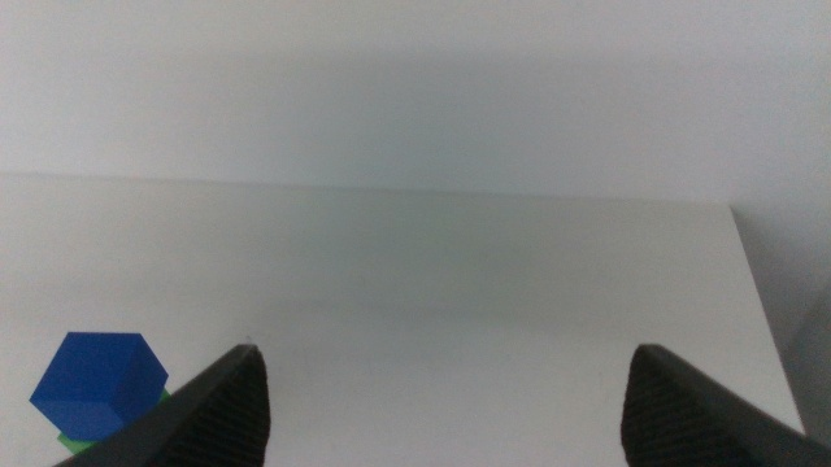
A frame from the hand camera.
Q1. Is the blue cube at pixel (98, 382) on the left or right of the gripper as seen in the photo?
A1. With the gripper as reference, the blue cube at pixel (98, 382) sits to the left.

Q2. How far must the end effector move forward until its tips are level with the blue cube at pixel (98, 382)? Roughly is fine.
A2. The axial distance from the jaws to the blue cube at pixel (98, 382) is 7 in.

